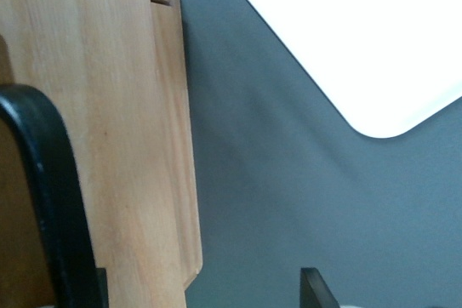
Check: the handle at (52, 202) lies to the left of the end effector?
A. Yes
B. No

A. Yes

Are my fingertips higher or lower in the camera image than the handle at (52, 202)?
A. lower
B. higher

A. lower

